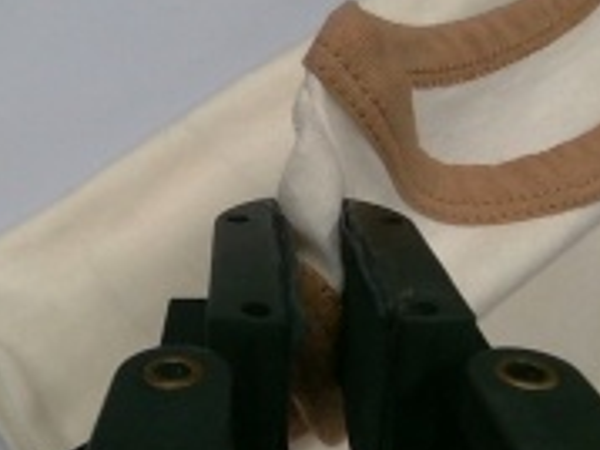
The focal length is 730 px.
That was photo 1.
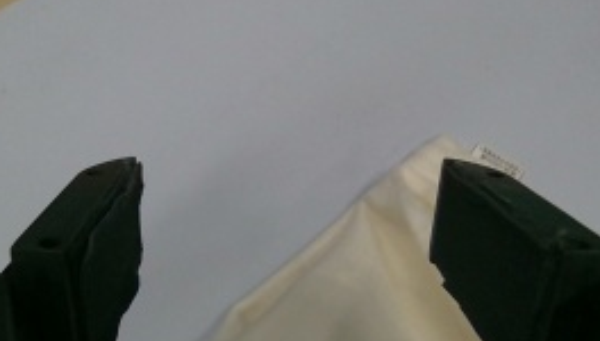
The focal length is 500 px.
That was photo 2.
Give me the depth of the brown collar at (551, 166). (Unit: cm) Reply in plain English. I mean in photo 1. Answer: The brown collar at (551, 166) appears at a camera distance of 12.3cm.
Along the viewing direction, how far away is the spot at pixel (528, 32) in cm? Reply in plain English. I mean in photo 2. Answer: The distance from the camera to the spot at pixel (528, 32) is 24.0cm.
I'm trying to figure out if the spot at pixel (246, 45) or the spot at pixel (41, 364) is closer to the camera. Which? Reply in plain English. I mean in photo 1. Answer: Comparing the spot at pixel (246, 45) and the spot at pixel (41, 364), the smaller distance from the camera belongs to the spot at pixel (41, 364).
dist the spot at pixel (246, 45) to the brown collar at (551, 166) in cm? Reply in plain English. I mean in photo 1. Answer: The 3D distance between the spot at pixel (246, 45) and the brown collar at (551, 166) comes to 13.4cm.
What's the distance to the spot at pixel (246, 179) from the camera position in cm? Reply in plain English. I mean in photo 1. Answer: Seen from the camera, the spot at pixel (246, 179) lies at a depth of 20.6cm.
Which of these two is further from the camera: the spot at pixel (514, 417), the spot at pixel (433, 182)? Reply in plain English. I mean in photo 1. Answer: Of the spot at pixel (514, 417) and the spot at pixel (433, 182), the more distant from the viewpoint is the spot at pixel (433, 182).
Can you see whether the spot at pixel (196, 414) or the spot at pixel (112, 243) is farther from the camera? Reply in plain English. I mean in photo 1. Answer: Given the spot at pixel (196, 414) and the spot at pixel (112, 243), the farther one from the lens is the spot at pixel (112, 243).
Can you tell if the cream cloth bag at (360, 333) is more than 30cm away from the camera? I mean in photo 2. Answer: no
